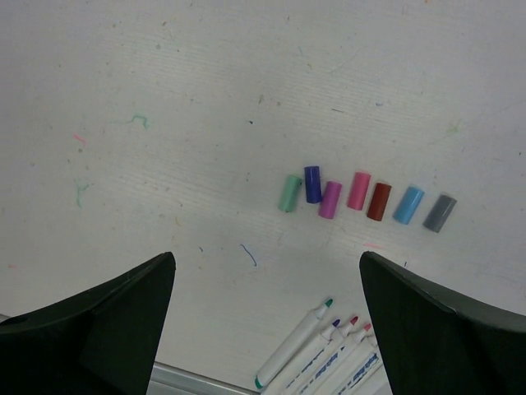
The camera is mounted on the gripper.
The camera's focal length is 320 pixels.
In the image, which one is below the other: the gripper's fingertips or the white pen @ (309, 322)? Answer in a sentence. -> In the image, the white pen @ (309, 322) is below the gripper's fingertips.
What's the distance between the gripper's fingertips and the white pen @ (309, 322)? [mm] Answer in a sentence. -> The gap from the gripper tips to the white pen @ (309, 322) is around 176 mm.
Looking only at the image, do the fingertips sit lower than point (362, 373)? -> No.
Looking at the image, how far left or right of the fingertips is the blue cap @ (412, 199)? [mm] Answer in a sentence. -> Measured sideways from the fingers, the position of the blue cap @ (412, 199) is 116 mm right.
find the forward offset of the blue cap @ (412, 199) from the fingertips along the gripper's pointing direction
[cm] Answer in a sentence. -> Looking down the gripper's axis, the fingertips are behind the blue cap @ (412, 199) by 9 cm.
